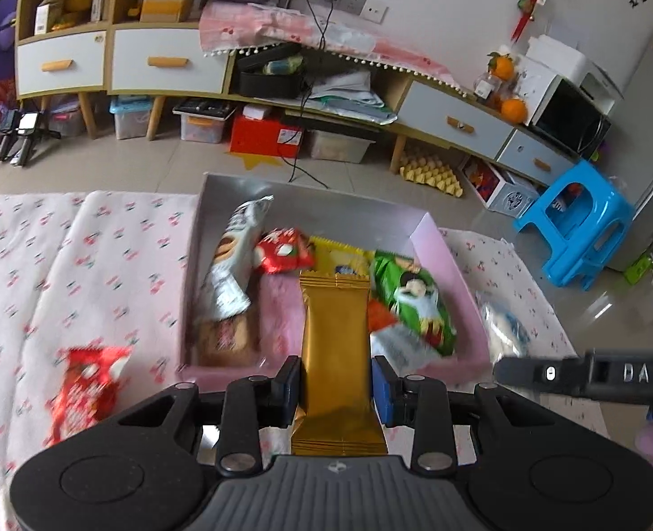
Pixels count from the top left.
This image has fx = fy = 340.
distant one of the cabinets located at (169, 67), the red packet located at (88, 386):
cabinets
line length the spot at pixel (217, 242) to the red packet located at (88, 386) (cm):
17
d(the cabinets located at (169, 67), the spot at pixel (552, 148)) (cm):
144
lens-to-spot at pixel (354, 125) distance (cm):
102
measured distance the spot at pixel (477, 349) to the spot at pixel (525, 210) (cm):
135
